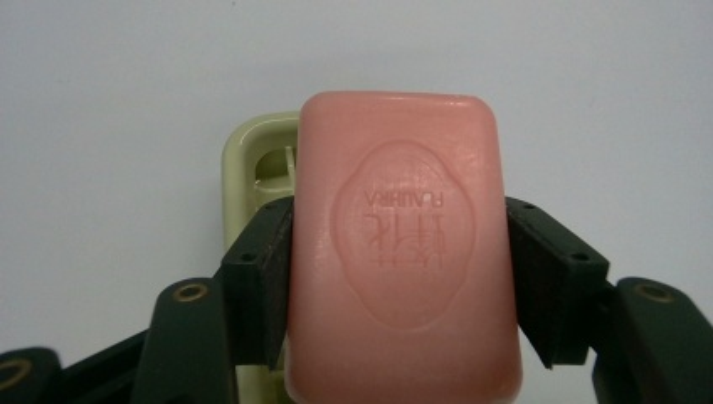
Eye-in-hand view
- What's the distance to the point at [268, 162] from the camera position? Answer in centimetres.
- 15.4 cm
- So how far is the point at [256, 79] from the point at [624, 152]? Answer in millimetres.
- 199 mm
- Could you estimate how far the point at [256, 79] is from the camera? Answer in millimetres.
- 192 mm
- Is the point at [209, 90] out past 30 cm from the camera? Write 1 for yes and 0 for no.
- 0
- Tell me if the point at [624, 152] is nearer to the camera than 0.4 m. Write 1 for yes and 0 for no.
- 1
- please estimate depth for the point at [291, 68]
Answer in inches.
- 7.8 in
